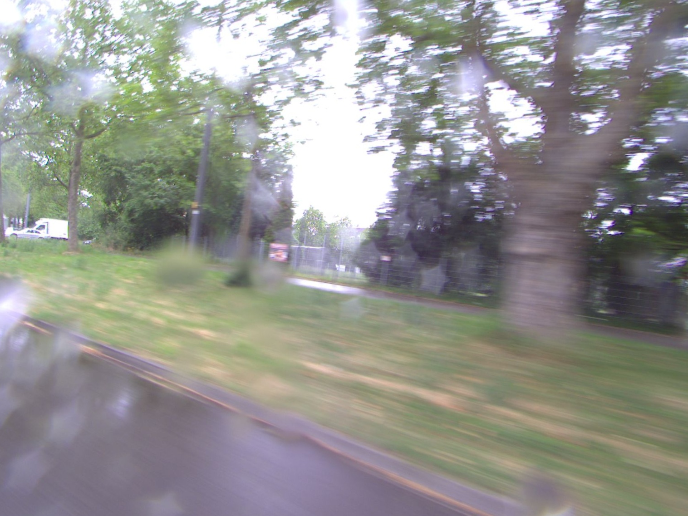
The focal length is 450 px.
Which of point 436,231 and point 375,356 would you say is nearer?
point 375,356

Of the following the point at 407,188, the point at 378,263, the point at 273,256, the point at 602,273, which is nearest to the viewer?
the point at 602,273

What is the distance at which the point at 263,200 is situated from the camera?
24514 mm

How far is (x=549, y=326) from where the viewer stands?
6051 millimetres

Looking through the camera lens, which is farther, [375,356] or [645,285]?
[645,285]

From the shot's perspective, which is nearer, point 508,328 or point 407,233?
point 508,328

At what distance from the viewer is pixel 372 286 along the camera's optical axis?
18.5 metres

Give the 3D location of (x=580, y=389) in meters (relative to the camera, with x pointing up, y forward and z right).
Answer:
(-1.42, 5.10, 2.65)

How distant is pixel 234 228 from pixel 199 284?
1263 cm

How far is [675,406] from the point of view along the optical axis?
16.2 feet

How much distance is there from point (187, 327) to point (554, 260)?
18.8 feet

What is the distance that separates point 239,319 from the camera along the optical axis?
8.32m

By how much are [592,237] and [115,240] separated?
29235mm

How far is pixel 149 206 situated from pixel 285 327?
24.4 m

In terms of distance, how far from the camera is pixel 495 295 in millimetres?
15756

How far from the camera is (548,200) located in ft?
19.6

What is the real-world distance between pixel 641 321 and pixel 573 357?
384 inches

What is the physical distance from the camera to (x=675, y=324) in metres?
15.3

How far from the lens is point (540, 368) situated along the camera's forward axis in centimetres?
559

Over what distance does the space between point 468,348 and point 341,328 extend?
2.32 metres

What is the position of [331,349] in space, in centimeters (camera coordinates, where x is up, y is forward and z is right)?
(-130, 657, -19)

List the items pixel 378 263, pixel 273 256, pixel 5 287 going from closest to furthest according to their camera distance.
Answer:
pixel 5 287 < pixel 378 263 < pixel 273 256

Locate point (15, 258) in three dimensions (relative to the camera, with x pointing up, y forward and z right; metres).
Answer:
(-0.02, 16.52, -12.51)
